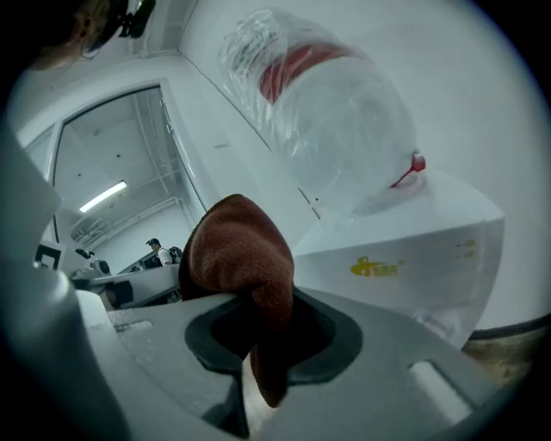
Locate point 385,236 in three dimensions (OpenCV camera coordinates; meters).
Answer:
(0.106, 0.015, 0.105)

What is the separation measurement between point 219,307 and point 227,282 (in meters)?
0.021

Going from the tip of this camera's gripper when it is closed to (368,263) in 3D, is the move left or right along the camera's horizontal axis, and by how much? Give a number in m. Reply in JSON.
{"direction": "right", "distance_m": 0.108}

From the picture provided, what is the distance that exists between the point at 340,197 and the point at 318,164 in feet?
0.191

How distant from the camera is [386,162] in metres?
0.126

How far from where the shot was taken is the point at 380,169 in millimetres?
132

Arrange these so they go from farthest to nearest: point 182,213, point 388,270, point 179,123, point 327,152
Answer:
point 182,213, point 179,123, point 327,152, point 388,270

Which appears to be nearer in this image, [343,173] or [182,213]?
[343,173]

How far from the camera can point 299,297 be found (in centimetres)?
7.9

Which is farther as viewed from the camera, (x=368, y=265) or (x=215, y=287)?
(x=368, y=265)

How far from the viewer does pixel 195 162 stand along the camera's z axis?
58.9 centimetres

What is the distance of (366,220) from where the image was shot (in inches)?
5.50

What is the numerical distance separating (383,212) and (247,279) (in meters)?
0.159

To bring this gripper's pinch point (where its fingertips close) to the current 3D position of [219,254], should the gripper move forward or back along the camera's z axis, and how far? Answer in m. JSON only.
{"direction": "back", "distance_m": 0.024}

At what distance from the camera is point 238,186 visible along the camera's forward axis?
0.676 m

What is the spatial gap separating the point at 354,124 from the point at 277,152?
133 millimetres

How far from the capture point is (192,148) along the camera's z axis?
588mm

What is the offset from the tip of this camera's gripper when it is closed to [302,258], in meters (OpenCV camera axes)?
(0.049, 0.006, 0.093)

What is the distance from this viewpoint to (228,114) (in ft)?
1.860

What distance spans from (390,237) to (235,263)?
13.6cm

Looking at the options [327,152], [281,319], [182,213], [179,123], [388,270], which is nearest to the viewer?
[281,319]

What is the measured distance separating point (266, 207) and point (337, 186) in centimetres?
57.4

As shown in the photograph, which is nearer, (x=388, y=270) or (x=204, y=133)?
(x=388, y=270)

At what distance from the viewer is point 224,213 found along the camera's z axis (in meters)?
0.099

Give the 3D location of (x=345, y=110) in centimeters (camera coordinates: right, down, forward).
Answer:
(7.7, -12.3, 10.9)

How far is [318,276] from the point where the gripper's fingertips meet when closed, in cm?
11.4

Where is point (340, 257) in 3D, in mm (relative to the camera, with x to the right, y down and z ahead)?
(78, 43, 147)
